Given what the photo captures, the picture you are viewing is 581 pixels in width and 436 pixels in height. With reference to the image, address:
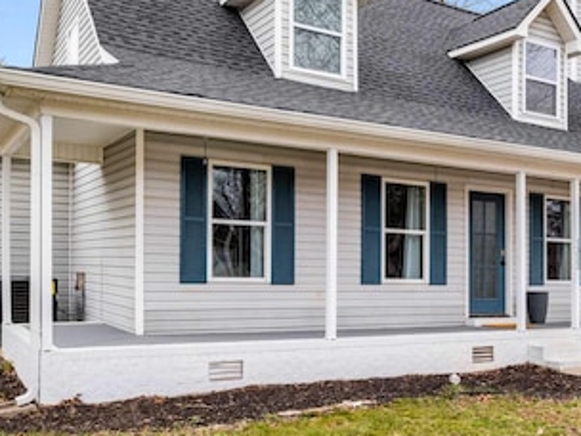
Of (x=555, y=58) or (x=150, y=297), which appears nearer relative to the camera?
(x=150, y=297)

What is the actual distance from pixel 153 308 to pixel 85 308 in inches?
105

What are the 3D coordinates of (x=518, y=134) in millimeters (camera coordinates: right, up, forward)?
(3451, 1254, 10514)

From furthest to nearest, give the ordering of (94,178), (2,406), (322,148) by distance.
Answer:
(94,178), (322,148), (2,406)

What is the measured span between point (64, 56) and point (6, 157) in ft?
10.7

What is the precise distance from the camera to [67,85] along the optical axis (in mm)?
6827

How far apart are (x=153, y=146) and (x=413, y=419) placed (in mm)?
4367

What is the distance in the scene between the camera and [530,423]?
20.8 ft

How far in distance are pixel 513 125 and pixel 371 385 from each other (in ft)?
17.3

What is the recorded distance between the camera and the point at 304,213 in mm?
9499

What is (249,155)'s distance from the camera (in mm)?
9089

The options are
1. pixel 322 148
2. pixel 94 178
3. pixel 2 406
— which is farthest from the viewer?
pixel 94 178

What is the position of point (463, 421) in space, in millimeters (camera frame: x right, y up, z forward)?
(1589, -1866, 6390)

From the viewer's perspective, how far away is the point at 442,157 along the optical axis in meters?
9.17

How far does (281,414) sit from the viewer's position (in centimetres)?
669

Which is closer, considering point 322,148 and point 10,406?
point 10,406

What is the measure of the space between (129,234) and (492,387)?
4.71 meters

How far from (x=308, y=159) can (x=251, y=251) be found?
4.78 feet

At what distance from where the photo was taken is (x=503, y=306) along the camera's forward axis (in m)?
11.3

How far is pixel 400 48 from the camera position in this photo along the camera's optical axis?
475 inches

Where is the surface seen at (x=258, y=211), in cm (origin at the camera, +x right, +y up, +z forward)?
(-38, 8, 914)

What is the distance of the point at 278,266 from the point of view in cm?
920
